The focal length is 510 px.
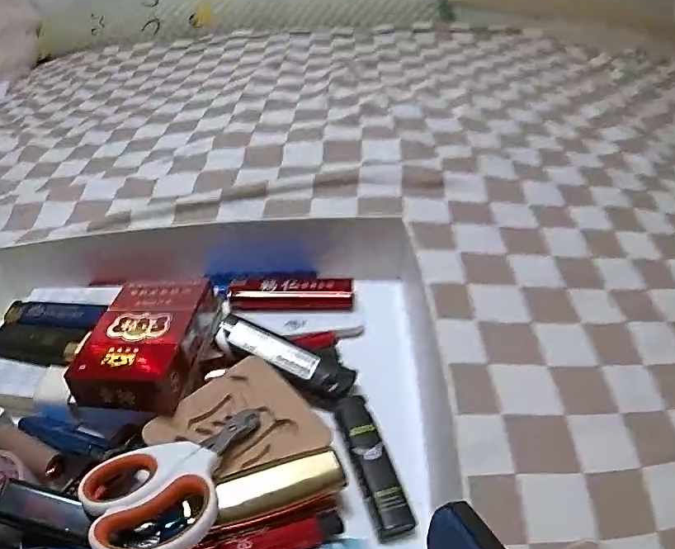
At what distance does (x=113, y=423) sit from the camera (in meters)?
0.23

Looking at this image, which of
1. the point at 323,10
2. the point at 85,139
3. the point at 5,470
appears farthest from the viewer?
the point at 323,10

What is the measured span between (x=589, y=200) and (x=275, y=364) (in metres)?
0.36

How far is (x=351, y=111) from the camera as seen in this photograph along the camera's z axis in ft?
1.94

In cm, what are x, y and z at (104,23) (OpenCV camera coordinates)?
(-46.6, -57.6, 94.1)

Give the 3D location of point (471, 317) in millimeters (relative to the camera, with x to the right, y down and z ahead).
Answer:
(89, 25, 327)

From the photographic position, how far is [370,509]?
21.5cm

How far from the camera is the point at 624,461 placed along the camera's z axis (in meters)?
0.24

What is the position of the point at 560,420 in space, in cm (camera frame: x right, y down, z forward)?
(12.9, 7.4, 25.9)

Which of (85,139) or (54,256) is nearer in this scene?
(54,256)

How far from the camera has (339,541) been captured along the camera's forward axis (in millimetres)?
200

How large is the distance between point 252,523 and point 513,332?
0.20 metres

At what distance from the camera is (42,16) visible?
0.95 m

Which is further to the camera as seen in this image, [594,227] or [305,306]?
[594,227]

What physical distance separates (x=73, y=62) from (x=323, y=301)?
919mm

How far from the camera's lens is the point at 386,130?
54.3 cm

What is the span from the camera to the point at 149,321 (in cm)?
25.1

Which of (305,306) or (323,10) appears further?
(323,10)

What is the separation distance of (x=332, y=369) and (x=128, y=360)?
0.347ft

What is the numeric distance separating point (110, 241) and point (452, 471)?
0.888ft

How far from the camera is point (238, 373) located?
247mm

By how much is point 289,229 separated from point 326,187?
0.408ft

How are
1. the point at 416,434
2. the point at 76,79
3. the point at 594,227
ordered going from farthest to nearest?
the point at 76,79 > the point at 594,227 > the point at 416,434
